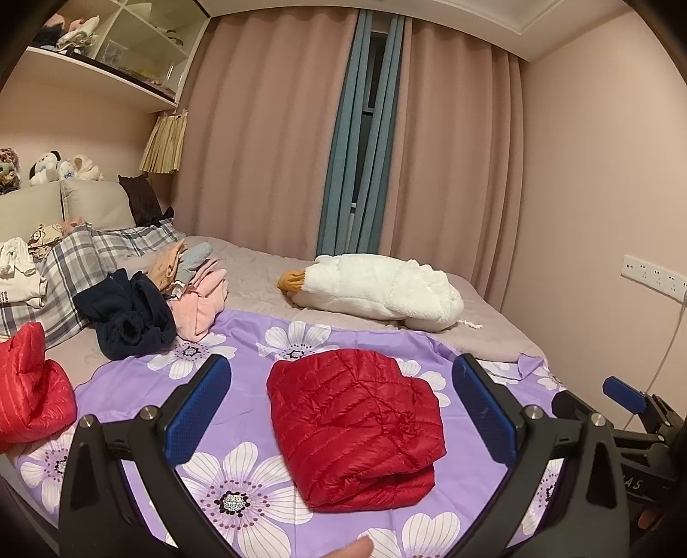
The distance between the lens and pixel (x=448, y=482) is 33 cm.
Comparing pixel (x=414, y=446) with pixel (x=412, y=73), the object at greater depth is pixel (x=412, y=73).
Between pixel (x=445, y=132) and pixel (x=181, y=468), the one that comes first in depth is pixel (x=181, y=468).
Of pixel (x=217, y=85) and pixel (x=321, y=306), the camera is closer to pixel (x=321, y=306).
